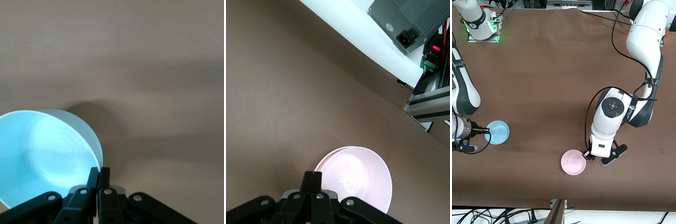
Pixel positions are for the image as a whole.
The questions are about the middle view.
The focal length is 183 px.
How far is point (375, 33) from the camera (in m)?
0.353
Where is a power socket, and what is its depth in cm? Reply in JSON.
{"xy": [404, 39], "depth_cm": 34.1}
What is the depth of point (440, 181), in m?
0.339
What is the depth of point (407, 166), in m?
0.324
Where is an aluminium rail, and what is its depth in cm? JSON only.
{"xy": [445, 99], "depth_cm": 25.9}
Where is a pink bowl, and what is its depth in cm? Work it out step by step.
Pixel: (358, 179)
Endpoints: (317, 165), (391, 184)
Apparent span = sqrt((391 - 317)^2 + (184 - 165)^2) = 76 px
True span: about 11.1 cm
Depth = focal length * true span / apparent span = 183 * 11.1 / 76 = 26.7 cm
